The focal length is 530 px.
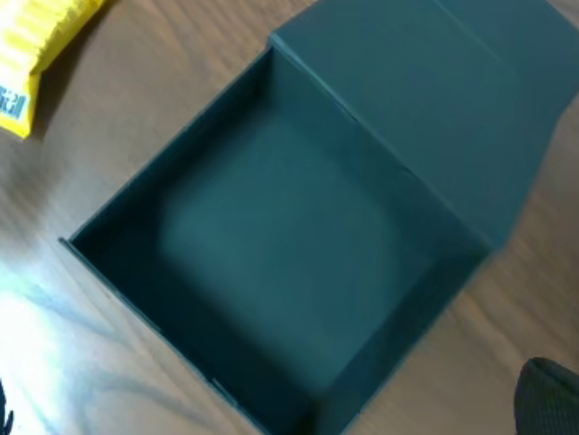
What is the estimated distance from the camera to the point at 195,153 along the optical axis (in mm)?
396

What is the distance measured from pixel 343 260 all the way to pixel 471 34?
0.731 ft

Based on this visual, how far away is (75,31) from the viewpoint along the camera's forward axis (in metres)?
0.383

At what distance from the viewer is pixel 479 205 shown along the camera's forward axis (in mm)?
352

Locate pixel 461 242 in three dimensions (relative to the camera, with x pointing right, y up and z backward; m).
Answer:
(0.115, -0.017, -0.364)

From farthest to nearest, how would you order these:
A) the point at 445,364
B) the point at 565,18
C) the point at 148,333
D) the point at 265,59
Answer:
the point at 565,18 > the point at 445,364 > the point at 148,333 > the point at 265,59

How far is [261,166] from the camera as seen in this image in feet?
1.329

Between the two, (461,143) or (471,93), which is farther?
(471,93)

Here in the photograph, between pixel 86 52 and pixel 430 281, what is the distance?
31.5cm

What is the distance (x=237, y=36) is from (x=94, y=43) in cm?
11.1

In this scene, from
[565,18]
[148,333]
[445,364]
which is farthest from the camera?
[565,18]

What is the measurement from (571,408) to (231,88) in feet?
0.938

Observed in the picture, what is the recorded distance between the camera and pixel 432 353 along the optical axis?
1.340 feet

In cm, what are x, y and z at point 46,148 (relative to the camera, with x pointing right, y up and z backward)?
(-18.0, 5.1, -37.7)

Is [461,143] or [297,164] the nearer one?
[461,143]

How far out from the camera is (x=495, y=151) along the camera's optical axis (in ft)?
1.279

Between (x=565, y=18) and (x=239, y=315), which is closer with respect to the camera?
(x=239, y=315)

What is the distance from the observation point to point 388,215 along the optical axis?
0.411 m

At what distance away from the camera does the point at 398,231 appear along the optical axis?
16.40 inches

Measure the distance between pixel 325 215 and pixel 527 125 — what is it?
0.575 ft

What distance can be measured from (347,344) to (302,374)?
0.040 metres

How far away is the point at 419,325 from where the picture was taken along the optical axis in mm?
357

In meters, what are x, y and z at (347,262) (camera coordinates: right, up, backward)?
(0.044, -0.034, -0.407)
